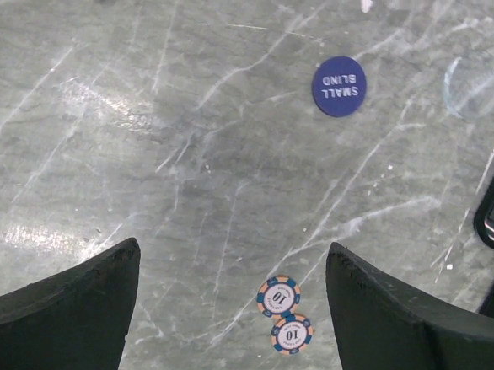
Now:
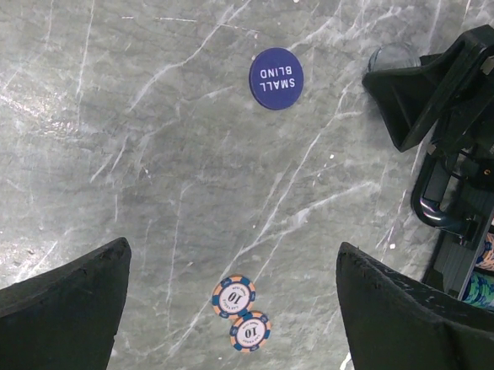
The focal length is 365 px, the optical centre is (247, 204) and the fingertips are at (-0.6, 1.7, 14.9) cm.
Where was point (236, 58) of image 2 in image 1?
[301, 65]
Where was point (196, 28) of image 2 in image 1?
[265, 35]
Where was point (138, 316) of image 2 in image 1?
[186, 303]
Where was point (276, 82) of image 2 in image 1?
[339, 90]
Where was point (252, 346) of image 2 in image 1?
[292, 349]
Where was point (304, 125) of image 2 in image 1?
[364, 133]
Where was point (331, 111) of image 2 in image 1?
[393, 122]
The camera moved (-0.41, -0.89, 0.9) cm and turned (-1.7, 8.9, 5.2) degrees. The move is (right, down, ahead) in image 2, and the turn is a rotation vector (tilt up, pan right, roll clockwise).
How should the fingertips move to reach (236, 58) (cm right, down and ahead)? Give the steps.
Same point in image 1: (301, 65)
Lens distortion: small
Without the rotation = (301, 65) rotated by (1.7, -8.9, -5.2) degrees = (231, 52)
Shift in y = 52 - 58 = -6 px, too small to triangulate
Depth by eye ~ 27.8 cm
Right of the camera = (x - centre x) * depth / focal length = (236 - 247) * 27.8 / 365 = -0.8 cm
Down from the camera = (y - centre y) * depth / focal length = (58 - 204) * 27.8 / 365 = -11.1 cm
Offset = (right, down, depth) - fingertips = (-0.8, -11.1, 27.8) - (-0.6, 1.7, 14.9) = (-0.2, -12.8, 12.9) cm
Between the fingers? no
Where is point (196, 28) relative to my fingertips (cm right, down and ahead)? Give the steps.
Same point in image 1: (265, 35)
Lens distortion: small
Without the rotation = (265, 35) rotated by (1.7, -8.9, -5.2) degrees = (192, 22)
Shift in y = 22 - 28 = -6 px, too small to triangulate
Depth by eye ~ 26.3 cm
Right of the camera = (x - centre x) * depth / focal length = (196 - 247) * 26.3 / 365 = -3.7 cm
Down from the camera = (y - centre y) * depth / focal length = (28 - 204) * 26.3 / 365 = -12.7 cm
Offset = (right, down, depth) - fingertips = (-3.7, -12.7, 26.3) - (-0.6, 1.7, 14.9) = (-3.1, -14.4, 11.4) cm
Between the fingers? no
